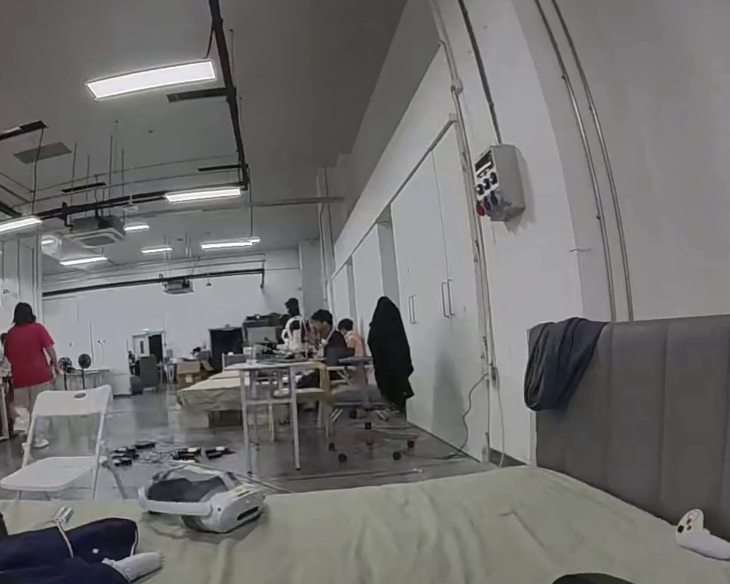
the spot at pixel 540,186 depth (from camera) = 2.15 m.
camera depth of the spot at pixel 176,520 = 0.81 m.
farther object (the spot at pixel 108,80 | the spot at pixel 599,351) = The spot at pixel 108,80.
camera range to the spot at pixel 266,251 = 6.16 m.
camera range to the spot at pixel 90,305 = 5.46 m.
